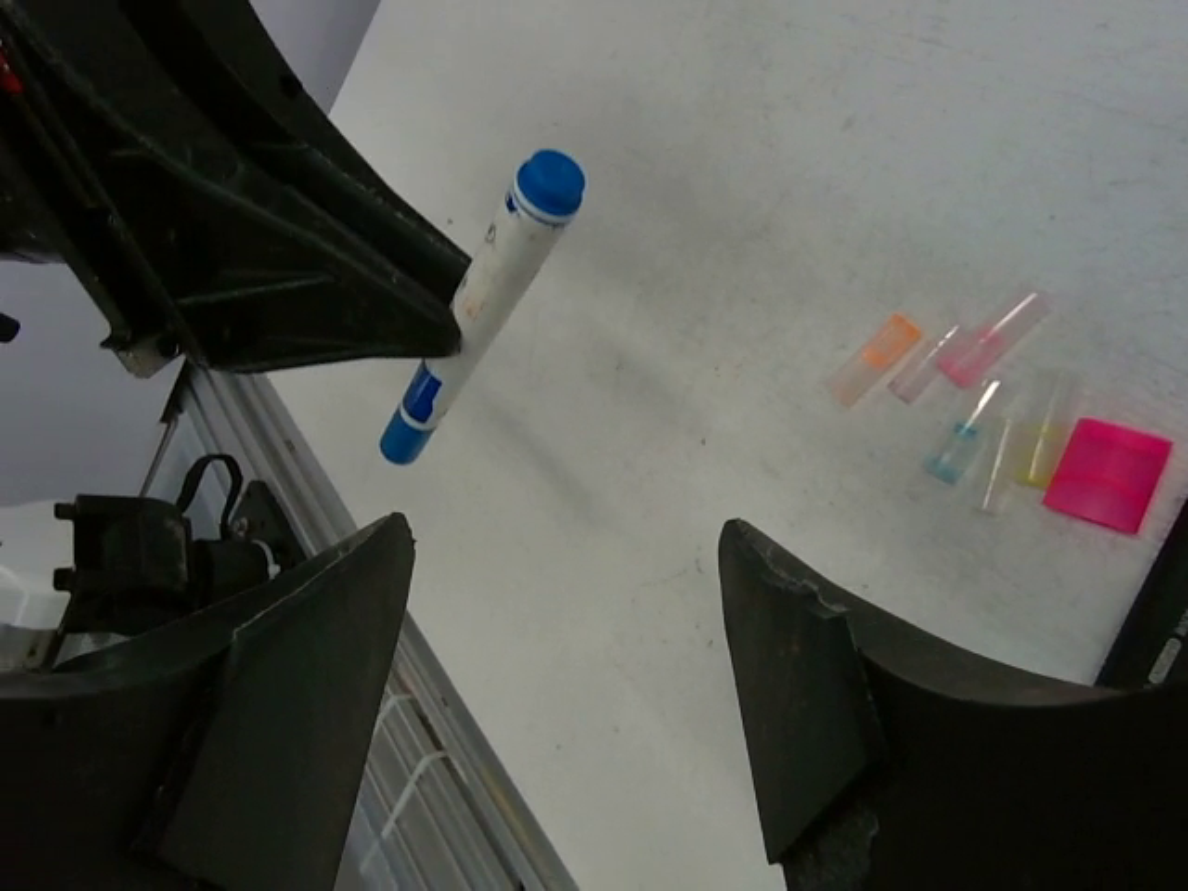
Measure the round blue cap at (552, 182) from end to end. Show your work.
Real size: about 1.4 cm
Endpoints: (529, 159), (578, 209)
Size in pixels = sqrt((578 - 529)^2 + (209 - 159)^2) = 70 px
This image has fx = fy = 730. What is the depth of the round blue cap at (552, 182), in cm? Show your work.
Distance = focal length * real size / size in pixels = 730 * 1.4 / 70 = 14.6 cm
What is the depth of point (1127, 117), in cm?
24.6
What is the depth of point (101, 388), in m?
0.703
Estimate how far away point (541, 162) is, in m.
0.152
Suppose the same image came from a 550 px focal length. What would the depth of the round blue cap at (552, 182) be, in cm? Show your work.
Distance = focal length * real size / size in pixels = 550 * 1.4 / 70 = 11.0 cm
